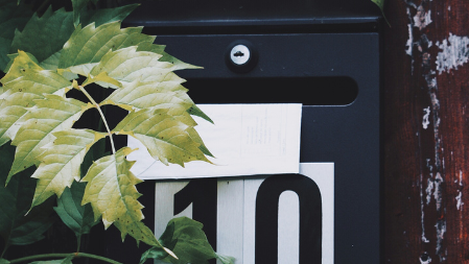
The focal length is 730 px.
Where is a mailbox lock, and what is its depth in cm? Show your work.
Pixel: (241, 56)
Opposite edges: (240, 40), (241, 72)
Size in the image = √((241 − 240)² + (72 − 40)²) = 32 px
True size ≈ 2.8 cm
Depth = focal length × true size ÷ size in the image = 730 × 2.8 ÷ 32 = 63.9 cm
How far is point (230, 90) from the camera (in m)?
0.659
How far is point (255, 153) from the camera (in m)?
0.619
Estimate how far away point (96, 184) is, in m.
0.495
